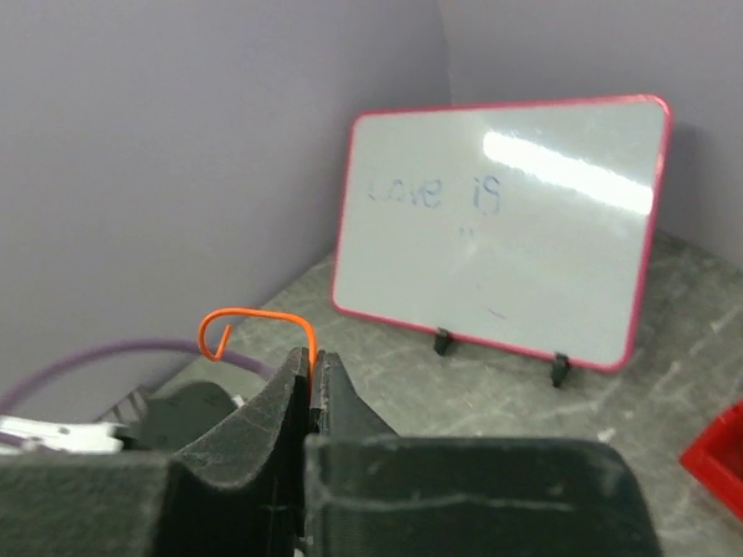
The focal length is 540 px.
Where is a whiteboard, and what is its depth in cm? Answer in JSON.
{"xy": [501, 193], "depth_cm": 66.8}
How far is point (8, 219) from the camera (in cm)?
62.3
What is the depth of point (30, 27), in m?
0.55
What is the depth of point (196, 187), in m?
0.74
